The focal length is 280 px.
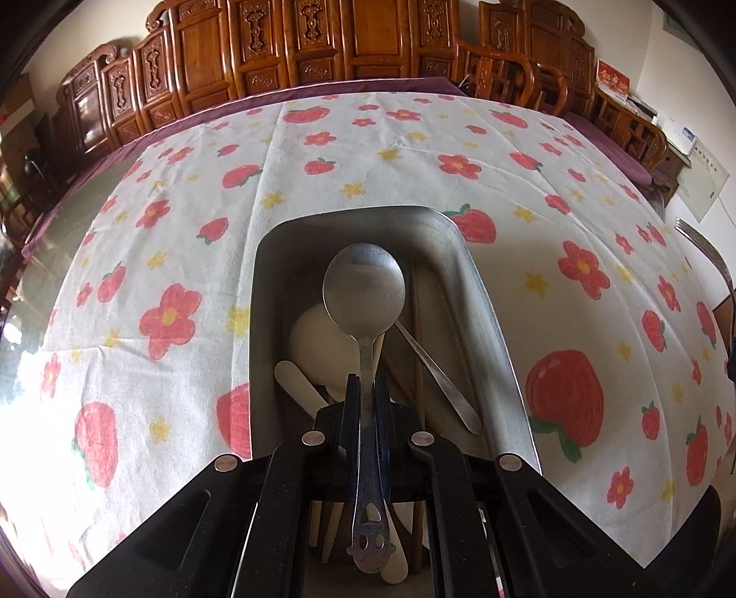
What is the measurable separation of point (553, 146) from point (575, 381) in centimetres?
43.6

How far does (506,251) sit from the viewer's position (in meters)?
0.224

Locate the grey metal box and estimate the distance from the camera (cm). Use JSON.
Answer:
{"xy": [488, 323], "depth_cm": 13.7}

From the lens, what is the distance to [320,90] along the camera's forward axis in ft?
2.448

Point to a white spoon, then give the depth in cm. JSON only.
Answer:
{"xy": [314, 343], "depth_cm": 15.9}

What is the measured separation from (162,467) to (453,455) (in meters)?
0.192

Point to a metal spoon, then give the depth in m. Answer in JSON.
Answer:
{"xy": [362, 289], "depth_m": 0.145}

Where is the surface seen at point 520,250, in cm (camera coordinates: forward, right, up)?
(22.5, 13.8, 5.6)

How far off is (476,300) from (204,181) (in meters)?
0.345

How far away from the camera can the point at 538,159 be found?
31.9cm

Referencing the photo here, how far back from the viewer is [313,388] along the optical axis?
14.9 centimetres

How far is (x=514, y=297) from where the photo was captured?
0.658ft

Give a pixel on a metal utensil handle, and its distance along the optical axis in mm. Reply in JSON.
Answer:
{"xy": [438, 373], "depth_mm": 170}

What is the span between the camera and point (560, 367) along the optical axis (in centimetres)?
17.1

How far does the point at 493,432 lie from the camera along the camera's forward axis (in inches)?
5.69

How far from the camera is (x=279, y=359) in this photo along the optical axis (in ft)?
0.535

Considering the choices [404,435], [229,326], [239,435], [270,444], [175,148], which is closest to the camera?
[404,435]

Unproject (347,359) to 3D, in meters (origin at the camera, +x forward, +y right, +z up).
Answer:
(0.155, -0.011, -0.026)

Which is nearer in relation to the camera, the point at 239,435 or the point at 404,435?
the point at 404,435

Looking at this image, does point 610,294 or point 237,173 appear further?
point 237,173

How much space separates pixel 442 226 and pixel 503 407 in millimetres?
113
